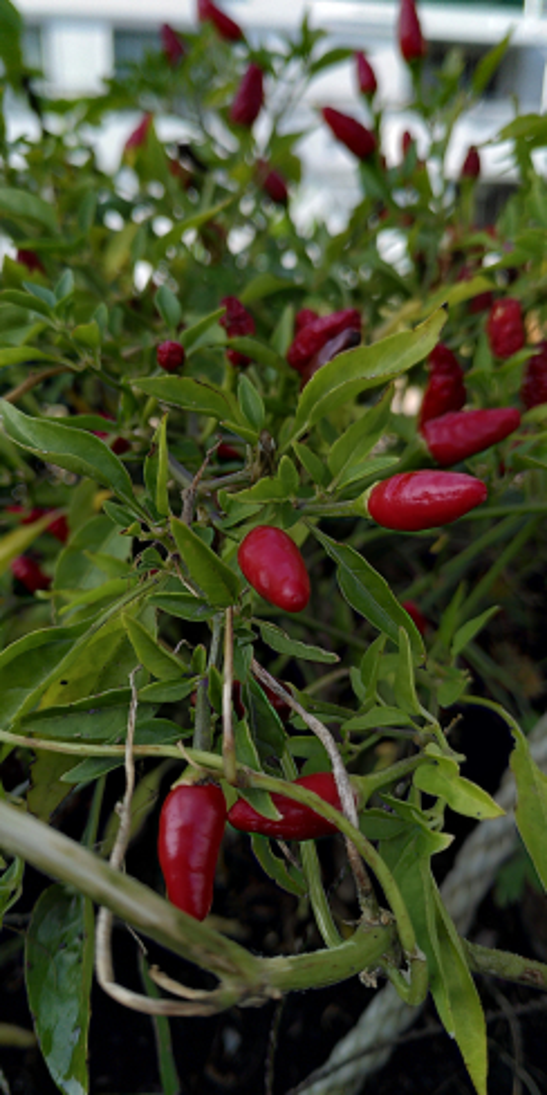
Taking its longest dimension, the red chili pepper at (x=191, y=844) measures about 25 millimetres.
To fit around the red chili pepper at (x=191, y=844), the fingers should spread 12 millimetres.
